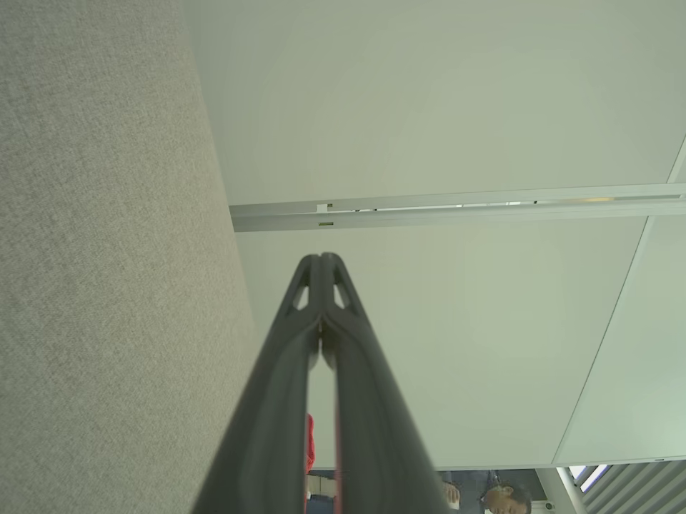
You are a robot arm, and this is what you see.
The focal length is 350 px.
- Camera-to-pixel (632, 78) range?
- 649 mm
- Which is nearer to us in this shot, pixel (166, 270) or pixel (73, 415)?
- pixel (73, 415)
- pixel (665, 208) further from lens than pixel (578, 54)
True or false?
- true
